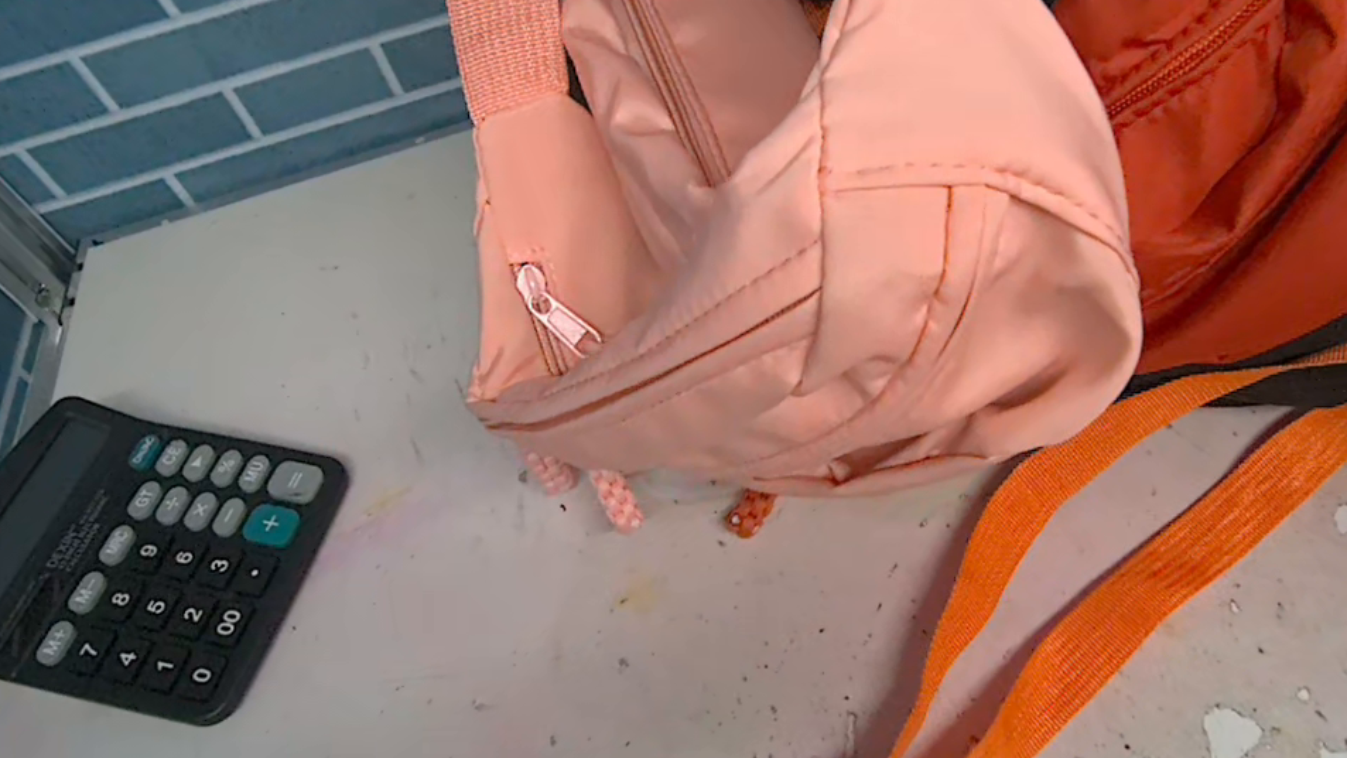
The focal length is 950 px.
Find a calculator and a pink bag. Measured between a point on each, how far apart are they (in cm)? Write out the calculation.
Calculator: at (118, 569), depth ≈ 41.4 cm
Pink bag: at (806, 262), depth ≈ 20.2 cm
Offset in the image plane ≈ 31.5 cm
Depth offset = 41.4 - 20.2 = 21.2 cm
Straight-line distance = sqrt(offset in the image plane^2 + depth offset^2) = sqrt(31.5^2 + 21.2^2) = 38.0 cm
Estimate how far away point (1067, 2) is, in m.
0.259
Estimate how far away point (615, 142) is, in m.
0.338
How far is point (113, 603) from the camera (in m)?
0.404
